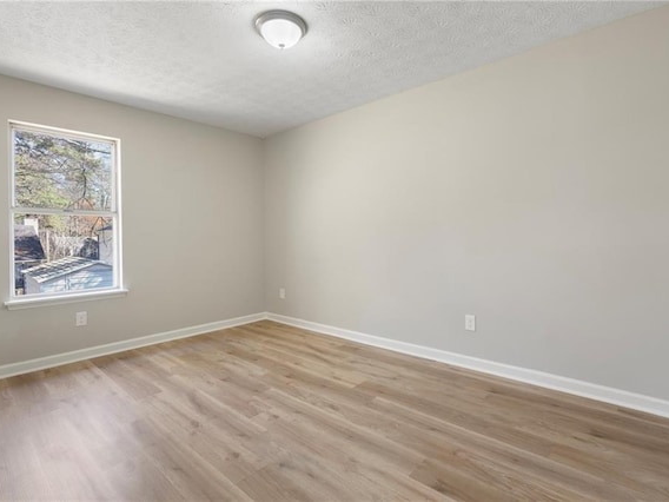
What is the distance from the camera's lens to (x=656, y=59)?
6.77 feet

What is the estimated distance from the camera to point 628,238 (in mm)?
2158

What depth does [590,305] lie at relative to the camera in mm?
2306

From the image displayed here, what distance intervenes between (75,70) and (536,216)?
3.76m

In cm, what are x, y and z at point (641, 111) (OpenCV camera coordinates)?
(193, -88, 211)

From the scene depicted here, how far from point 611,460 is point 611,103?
2128 millimetres

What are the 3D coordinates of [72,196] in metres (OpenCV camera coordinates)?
(-2.47, -0.52, 3.30)

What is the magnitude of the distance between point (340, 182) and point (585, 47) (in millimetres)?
2340

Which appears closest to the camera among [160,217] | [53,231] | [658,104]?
[658,104]

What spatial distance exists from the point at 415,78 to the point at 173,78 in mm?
2070

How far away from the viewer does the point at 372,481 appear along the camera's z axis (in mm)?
1565

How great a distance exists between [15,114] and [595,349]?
482 centimetres

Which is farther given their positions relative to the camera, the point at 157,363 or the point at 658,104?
the point at 157,363

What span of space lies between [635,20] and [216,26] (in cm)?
267

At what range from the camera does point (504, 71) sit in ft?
8.68

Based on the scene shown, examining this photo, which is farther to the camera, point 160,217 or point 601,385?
point 160,217

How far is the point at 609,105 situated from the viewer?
2.22 metres

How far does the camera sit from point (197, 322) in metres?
4.10

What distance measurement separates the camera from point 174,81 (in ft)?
9.90

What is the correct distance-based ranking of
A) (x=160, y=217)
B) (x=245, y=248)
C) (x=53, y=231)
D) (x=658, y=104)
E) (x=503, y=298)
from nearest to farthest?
(x=658, y=104) < (x=503, y=298) < (x=53, y=231) < (x=160, y=217) < (x=245, y=248)

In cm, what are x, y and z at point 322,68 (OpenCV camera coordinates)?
(-10, -149, 280)

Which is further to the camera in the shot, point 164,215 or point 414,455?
point 164,215

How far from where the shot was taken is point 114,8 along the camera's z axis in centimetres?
207
